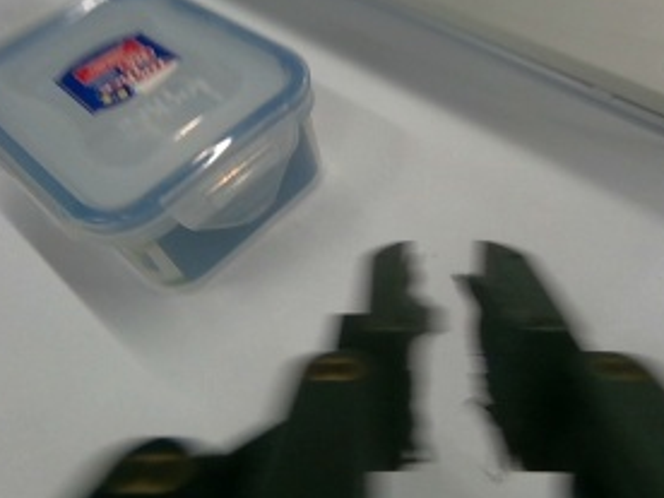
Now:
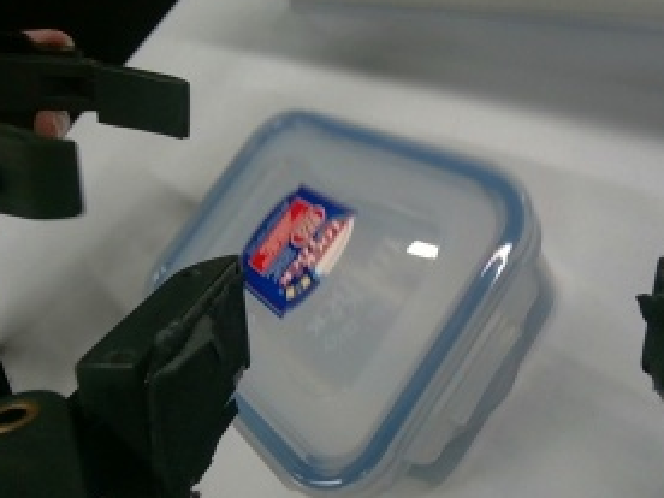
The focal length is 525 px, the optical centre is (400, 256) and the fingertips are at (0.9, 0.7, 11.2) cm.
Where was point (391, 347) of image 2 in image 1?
[179, 144]
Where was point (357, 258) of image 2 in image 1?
[171, 86]
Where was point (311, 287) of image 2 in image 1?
[127, 98]
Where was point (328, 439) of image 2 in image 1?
[107, 195]
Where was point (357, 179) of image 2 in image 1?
[187, 37]
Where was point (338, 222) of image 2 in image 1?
[162, 61]
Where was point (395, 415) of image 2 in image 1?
[168, 183]
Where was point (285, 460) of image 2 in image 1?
[64, 201]
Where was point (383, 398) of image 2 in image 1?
[162, 173]
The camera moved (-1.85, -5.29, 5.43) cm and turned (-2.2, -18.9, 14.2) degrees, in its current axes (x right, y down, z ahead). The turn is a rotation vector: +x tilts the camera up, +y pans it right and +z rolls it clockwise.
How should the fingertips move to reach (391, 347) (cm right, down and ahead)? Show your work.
Same point in image 1: (179, 144)
Lens distortion: small
Without the rotation = (179, 144) rotated by (2.2, 18.9, -14.2) degrees = (341, 166)
Parallax in y = 166 - 347 = -181 px
Pixels from centre = 166 - 256 = -90 px
Depth = (focal length × move down - pixels from centre × move ahead) / parallax = (525 × (-5.29) - (-90) × 5.43) / (-181) = (-2777.25 - (-488.7)) / (-181) = -2288.55 / (-181) = 12.6 cm
Right of the camera = (x - centre x) × depth / focal length = (391 - 400) × 12.6 / 525 = -0.2 cm
Down from the camera = (y - centre y) × depth / focal length = (347 - 256) × 12.6 / 525 = 2.2 cm
From the fingertips = (right, down, depth) - fingertips = (-0.2, 2.2, 12.6) - (0.9, 0.7, 11.2) = (-1.1, 1.5, 1.4) cm
Would the fingertips close on that exact spot? no
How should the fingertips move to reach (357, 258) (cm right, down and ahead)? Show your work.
Same point in image 1: (171, 86)
Lens distortion: small
Without the rotation = (171, 86) rotated by (2.2, 18.9, -14.2) degrees = (321, 117)
Parallax in y = 117 - 258 = -141 px
Pixels from centre = 117 - 256 = -139 px
Depth = (focal length × move down - pixels from centre × move ahead) / parallax = (525 × (-5.29) - (-139) × 5.43) / (-141) = (-2777.25 - (-754.77)) / (-141) = -2022.48 / (-141) = 14.3 cm
Right of the camera = (x - centre x) × depth / focal length = (357 - 400) × 14.3 / 525 = -1.2 cm
Down from the camera = (y - centre y) × depth / focal length = (258 - 256) × 14.3 / 525 = 0.1 cm
From the fingertips = (right, down, depth) - fingertips = (-1.2, 0.1, 14.3) - (0.9, 0.7, 11.2) = (-2.1, -0.6, 3.1) cm
Would the fingertips close on that exact spot? no
